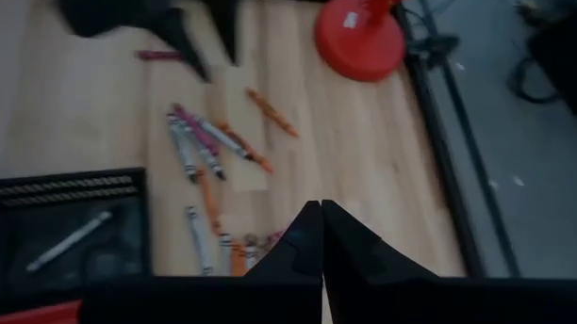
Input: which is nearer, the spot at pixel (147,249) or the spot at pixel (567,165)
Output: the spot at pixel (147,249)
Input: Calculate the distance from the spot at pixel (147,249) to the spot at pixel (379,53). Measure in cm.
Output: about 40.4 cm
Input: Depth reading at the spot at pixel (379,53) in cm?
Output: about 46.1 cm
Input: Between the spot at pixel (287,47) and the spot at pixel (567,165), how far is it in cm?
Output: about 198.5 cm
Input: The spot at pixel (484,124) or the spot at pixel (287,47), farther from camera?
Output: the spot at pixel (484,124)
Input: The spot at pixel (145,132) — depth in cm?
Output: about 35.7 cm
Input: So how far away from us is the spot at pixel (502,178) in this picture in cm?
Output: about 152.8 cm
